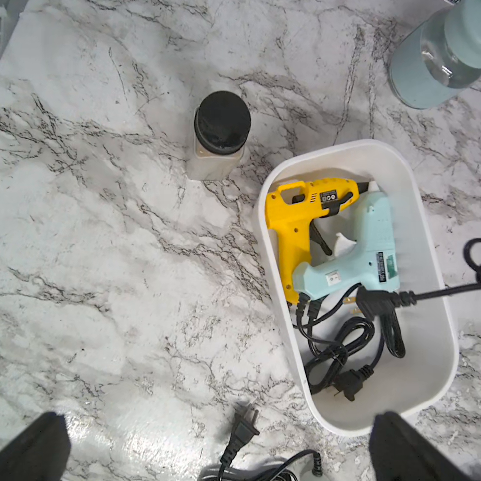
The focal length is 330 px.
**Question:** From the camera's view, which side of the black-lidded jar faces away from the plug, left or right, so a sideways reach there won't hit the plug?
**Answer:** left

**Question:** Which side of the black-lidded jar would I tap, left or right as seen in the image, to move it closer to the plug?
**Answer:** left

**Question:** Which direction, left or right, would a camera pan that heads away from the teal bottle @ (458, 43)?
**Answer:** left

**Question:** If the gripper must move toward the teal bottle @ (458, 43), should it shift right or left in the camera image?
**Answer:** right

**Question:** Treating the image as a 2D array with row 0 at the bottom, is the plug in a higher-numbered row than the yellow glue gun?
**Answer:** no

